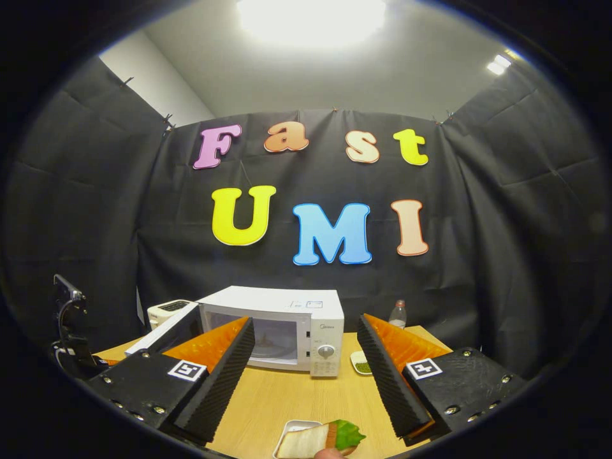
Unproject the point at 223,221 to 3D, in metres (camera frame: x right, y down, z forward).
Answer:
(-0.384, -0.043, 0.893)

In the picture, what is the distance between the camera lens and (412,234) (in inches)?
33.76

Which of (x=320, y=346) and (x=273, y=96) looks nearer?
(x=320, y=346)

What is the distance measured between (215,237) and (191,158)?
54.6 cm

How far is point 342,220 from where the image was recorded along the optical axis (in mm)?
889

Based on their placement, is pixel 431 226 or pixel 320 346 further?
pixel 431 226

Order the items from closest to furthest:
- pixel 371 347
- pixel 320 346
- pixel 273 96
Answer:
pixel 371 347 → pixel 320 346 → pixel 273 96

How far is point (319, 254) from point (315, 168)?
1.502 ft

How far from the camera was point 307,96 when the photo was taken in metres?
1.885

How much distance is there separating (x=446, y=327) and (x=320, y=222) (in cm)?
85.5

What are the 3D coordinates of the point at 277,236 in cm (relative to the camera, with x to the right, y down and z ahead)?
(-12.4, 3.3, 88.2)

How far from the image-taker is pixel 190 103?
159.5 cm

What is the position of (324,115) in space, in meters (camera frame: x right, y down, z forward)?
(0.109, -0.753, 1.015)

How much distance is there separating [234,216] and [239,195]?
0.116 meters

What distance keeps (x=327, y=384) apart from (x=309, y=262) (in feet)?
1.839

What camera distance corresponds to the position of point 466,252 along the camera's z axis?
0.751m

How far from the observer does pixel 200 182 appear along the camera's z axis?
3.059 ft

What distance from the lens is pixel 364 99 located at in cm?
183.6

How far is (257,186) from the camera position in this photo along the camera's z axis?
92.4cm

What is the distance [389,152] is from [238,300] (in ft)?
3.409

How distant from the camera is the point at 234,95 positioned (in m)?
1.793

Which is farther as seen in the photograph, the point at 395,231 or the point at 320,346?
the point at 395,231

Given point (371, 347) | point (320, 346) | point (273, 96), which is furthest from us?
point (273, 96)
